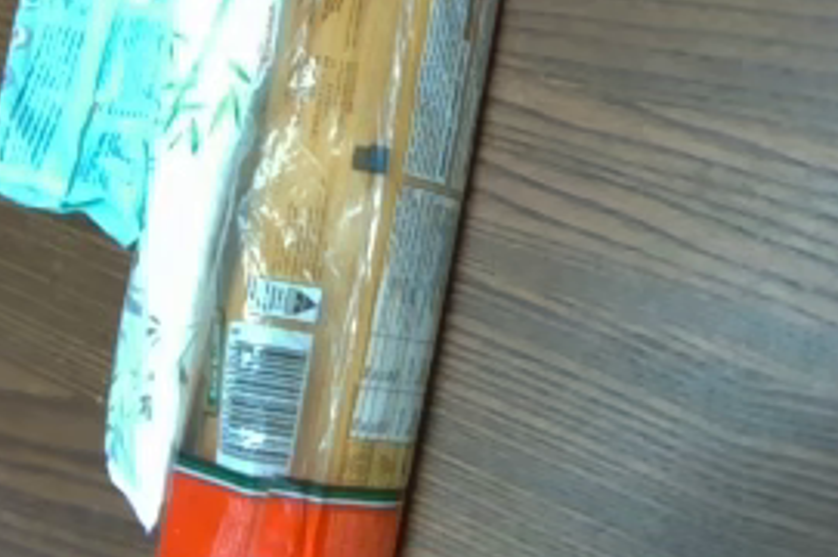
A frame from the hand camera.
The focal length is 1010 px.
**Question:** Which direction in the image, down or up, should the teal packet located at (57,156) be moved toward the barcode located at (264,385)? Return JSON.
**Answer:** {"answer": "down"}

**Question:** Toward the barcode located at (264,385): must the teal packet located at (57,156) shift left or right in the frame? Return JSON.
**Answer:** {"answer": "right"}

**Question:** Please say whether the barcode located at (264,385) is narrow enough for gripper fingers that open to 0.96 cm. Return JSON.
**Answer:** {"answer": false}

